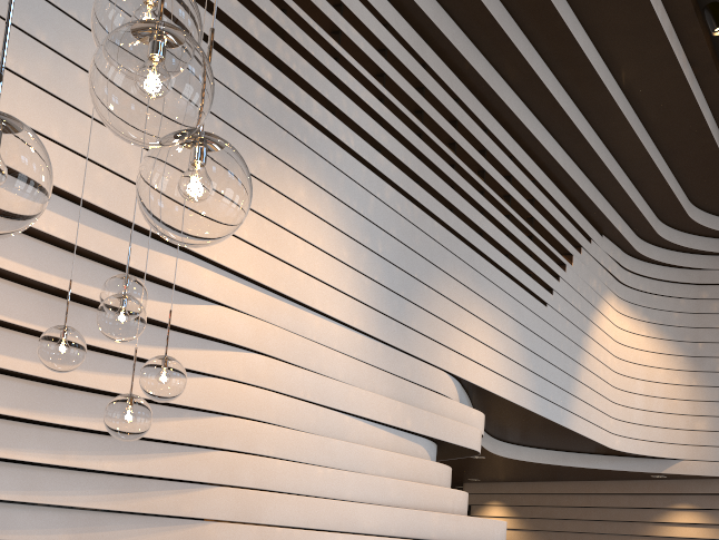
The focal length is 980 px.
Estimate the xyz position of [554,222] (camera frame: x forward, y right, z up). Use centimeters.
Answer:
(990, 193, 46)

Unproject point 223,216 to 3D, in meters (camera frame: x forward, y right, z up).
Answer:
(1.40, -0.19, 0.07)

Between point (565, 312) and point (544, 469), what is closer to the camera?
point (565, 312)

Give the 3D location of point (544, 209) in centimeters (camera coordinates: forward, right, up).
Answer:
(959, 178, 56)

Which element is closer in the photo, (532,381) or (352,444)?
(352,444)

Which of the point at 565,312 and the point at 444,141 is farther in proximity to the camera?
the point at 565,312

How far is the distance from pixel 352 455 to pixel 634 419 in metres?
6.70

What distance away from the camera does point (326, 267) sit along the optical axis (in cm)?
583

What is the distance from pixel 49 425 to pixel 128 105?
3554 millimetres

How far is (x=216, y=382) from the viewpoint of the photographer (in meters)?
4.94

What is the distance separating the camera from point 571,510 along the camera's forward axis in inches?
548

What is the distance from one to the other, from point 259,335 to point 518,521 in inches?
420

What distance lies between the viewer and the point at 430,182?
7182 mm

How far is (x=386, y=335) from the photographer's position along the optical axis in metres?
6.45

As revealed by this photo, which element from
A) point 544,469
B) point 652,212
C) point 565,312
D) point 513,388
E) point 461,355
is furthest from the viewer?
point 544,469

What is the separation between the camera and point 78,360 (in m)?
3.41

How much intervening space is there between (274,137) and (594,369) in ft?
20.7

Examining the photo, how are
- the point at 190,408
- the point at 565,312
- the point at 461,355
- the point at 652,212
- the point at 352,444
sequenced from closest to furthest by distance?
the point at 190,408 < the point at 352,444 < the point at 461,355 < the point at 565,312 < the point at 652,212

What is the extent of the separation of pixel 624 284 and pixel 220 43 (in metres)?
7.85

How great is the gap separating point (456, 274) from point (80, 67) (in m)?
3.91

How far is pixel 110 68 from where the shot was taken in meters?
1.30

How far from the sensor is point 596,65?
841 centimetres

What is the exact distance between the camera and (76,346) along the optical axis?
3.40m
